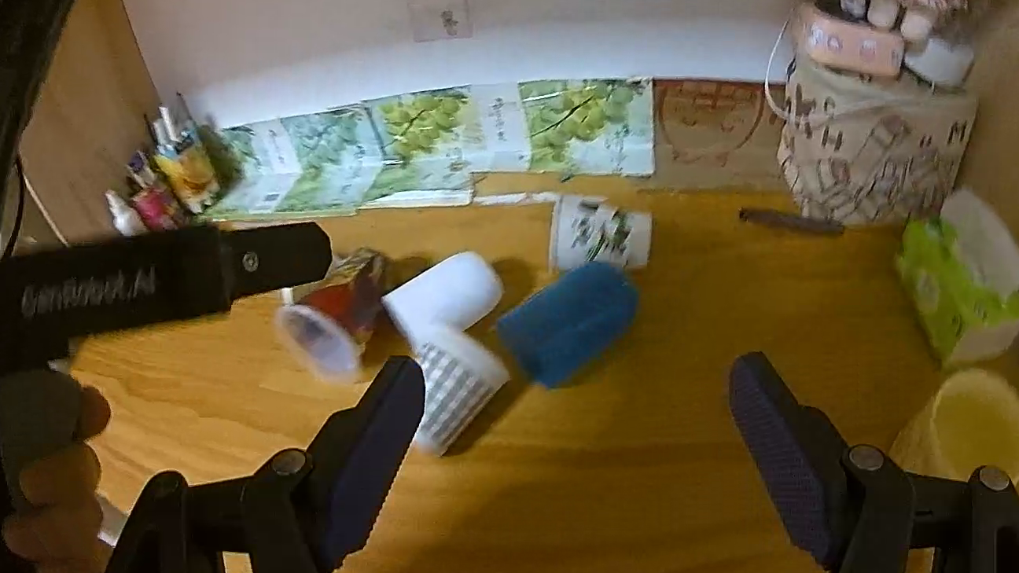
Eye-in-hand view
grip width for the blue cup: 65 mm
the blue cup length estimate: 106 mm
